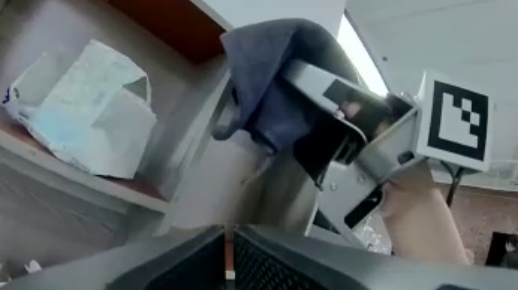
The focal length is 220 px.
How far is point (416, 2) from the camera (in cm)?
140.5
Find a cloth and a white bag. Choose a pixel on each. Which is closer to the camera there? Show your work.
Cloth: at (274, 114), depth ≈ 20.6 cm
White bag: at (81, 111), depth ≈ 16.9 cm
Depths: 16.9 < 20.6
Closer: white bag
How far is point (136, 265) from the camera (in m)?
0.07
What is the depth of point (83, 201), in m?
0.27
